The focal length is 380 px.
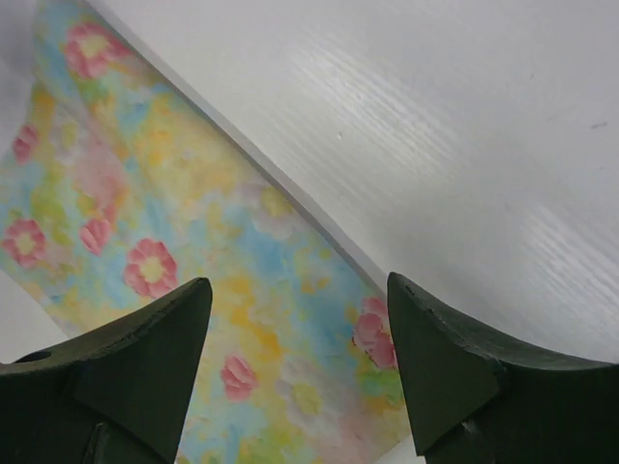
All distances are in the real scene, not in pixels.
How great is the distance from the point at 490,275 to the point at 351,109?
0.407ft

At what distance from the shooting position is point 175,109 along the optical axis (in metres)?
0.266

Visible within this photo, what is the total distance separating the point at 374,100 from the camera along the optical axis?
0.224m

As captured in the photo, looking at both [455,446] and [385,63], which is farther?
[385,63]

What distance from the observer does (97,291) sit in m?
0.312

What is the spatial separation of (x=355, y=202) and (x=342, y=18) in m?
0.111

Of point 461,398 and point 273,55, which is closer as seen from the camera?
point 461,398

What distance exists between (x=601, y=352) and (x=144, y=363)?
0.680 feet

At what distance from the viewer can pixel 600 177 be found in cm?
18.1

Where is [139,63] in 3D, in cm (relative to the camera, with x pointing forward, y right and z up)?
(28.5, -12.9, 12.9)

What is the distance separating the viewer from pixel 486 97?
0.653 feet

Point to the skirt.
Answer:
(146, 193)

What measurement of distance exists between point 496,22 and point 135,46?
0.260 m

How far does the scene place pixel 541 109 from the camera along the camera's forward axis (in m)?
0.189

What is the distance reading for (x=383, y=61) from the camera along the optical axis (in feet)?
0.723

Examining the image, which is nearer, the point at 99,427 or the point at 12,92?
the point at 99,427

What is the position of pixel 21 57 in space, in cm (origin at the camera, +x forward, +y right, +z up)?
(35.8, -27.4, 16.8)

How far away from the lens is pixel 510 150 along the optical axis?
0.196m
